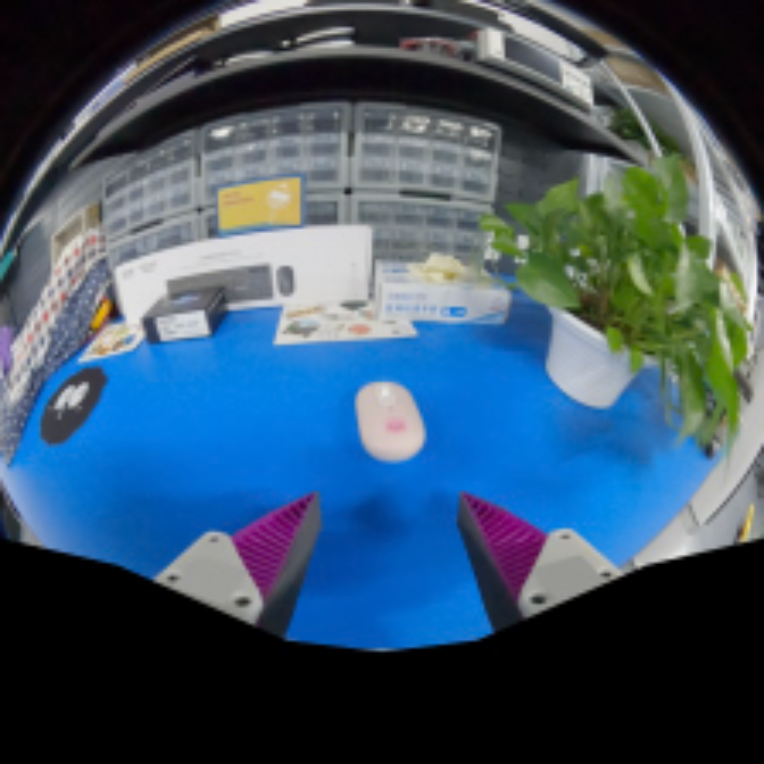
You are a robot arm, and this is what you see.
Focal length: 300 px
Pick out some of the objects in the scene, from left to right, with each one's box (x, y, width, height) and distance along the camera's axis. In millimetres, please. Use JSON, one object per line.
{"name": "small black box", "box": [143, 286, 82, 58], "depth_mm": 393}
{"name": "clear plastic drawer cabinet", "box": [201, 191, 147, 48], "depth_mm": 467}
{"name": "yellow card", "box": [218, 177, 86, 58], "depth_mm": 391}
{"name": "sticker sheet", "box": [273, 300, 143, 44], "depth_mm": 476}
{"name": "clear plastic drawer cabinet", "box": [351, 102, 150, 99], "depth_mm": 411}
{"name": "clear plastic drawer cabinet", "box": [351, 194, 140, 69], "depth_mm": 518}
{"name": "pink computer mouse", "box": [355, 382, 71, 82], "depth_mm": 253}
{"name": "blue white glove box", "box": [375, 263, 137, 61], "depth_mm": 447}

